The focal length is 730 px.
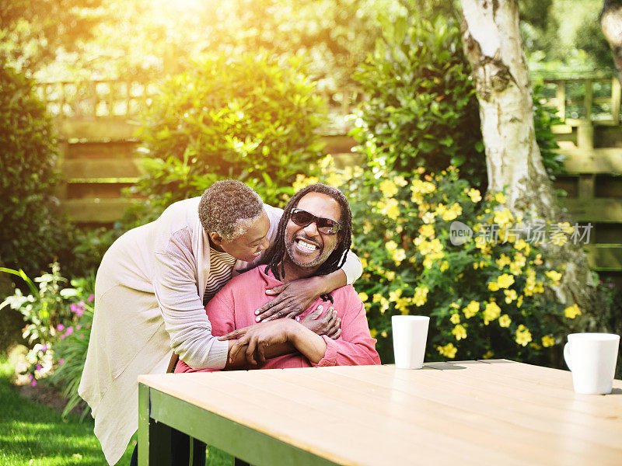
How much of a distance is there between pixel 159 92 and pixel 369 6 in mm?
7875

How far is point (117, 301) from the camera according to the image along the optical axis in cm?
283

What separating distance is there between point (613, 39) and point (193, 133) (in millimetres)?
3075

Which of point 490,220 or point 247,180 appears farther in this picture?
point 247,180

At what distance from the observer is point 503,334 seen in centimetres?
438

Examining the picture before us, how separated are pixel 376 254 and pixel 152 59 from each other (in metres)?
11.4

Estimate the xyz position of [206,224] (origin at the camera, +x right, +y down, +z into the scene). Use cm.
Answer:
(-35, -3, 243)

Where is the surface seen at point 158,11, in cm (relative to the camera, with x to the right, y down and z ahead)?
(-284, -415, 1355)

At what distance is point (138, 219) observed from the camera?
6.66 m

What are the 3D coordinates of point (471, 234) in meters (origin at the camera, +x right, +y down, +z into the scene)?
(0.98, 0.01, 4.43)

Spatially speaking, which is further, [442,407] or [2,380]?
[2,380]

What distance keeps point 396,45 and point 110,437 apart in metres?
3.70

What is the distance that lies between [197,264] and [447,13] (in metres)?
10.8

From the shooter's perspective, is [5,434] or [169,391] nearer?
[169,391]

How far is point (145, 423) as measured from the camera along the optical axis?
1.80m

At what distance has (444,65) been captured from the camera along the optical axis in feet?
17.6

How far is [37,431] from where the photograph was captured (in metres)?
4.23

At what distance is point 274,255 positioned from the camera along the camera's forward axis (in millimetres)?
2752

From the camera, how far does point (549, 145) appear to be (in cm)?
545

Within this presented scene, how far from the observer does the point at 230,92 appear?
5.54 metres

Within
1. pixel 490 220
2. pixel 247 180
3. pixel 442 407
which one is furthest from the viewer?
pixel 247 180

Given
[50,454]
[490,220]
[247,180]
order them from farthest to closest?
[247,180] > [490,220] > [50,454]

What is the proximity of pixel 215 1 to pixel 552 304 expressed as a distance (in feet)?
34.9
